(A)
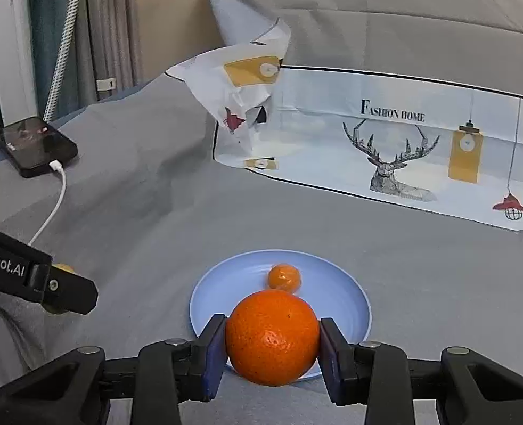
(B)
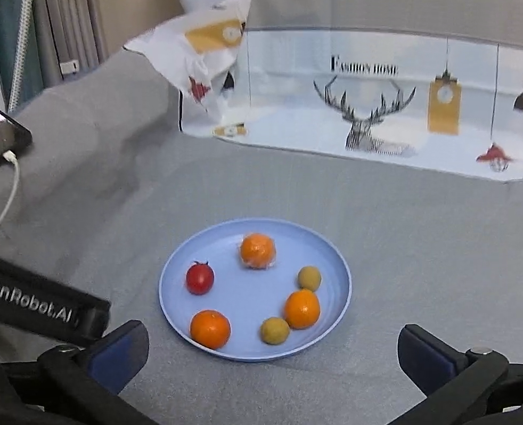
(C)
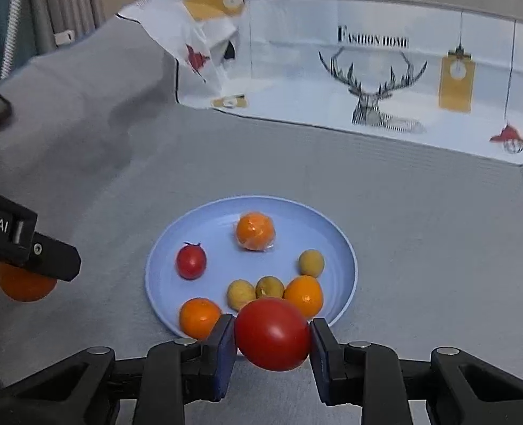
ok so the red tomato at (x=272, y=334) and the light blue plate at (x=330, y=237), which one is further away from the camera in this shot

the light blue plate

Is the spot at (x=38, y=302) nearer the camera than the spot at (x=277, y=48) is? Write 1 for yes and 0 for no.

1

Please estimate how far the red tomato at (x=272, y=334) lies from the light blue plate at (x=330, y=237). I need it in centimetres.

around 27.7 cm

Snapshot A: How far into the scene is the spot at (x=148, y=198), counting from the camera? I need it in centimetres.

around 53.5 cm

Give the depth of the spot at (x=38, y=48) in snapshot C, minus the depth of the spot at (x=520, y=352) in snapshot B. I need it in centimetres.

49.8 cm

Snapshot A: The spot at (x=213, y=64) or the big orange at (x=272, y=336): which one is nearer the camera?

the big orange at (x=272, y=336)

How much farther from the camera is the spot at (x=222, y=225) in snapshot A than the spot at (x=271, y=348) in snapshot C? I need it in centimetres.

46.3 cm

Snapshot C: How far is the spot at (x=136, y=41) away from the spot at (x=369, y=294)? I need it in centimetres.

around 46.5 cm

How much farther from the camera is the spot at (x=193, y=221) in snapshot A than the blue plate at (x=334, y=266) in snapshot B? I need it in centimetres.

17.5 cm

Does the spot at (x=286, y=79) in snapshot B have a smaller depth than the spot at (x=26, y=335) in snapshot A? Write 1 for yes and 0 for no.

0

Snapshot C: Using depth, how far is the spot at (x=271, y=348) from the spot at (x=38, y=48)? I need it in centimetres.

around 99.4 cm

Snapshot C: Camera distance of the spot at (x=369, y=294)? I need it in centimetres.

around 35.4 cm

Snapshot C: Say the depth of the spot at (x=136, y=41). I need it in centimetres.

around 52.6 cm

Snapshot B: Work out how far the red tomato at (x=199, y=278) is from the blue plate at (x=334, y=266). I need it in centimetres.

around 14.1 cm

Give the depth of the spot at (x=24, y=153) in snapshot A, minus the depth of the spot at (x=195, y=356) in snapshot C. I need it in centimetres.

31.1 cm

